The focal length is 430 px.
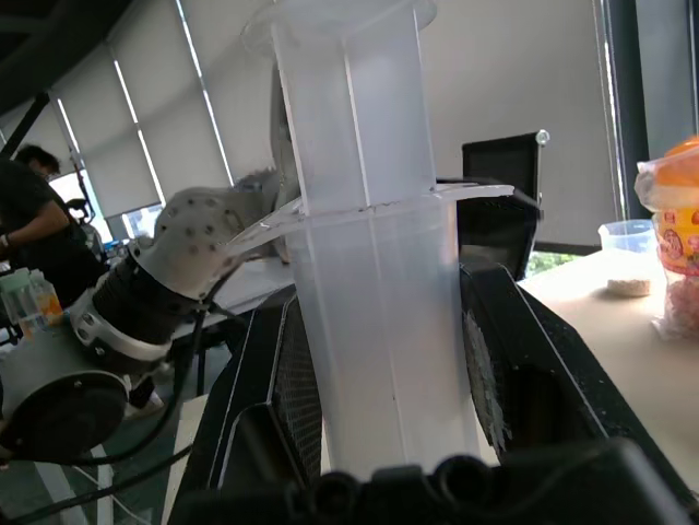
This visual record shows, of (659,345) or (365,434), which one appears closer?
(365,434)

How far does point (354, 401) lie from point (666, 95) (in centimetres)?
104.8

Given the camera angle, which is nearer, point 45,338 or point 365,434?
point 365,434

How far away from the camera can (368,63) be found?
78 millimetres

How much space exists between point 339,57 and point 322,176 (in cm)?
2.1

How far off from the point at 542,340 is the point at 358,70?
5.5 cm

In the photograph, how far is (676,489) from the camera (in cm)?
5.2

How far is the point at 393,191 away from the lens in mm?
79

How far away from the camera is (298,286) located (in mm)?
84

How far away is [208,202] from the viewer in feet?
0.84

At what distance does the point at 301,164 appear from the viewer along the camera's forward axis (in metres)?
0.08

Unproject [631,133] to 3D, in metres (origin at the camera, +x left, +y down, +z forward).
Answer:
(-0.575, -0.256, 0.851)

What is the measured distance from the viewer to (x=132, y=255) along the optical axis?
0.27m

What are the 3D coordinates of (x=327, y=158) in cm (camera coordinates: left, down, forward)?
(0.3, -1.9, 7.9)

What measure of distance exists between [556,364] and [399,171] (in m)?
0.04

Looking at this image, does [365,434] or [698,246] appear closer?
[365,434]

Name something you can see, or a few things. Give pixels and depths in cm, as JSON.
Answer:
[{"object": "syringe", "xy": [376, 284], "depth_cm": 8.0}]

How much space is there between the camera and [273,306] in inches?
3.31
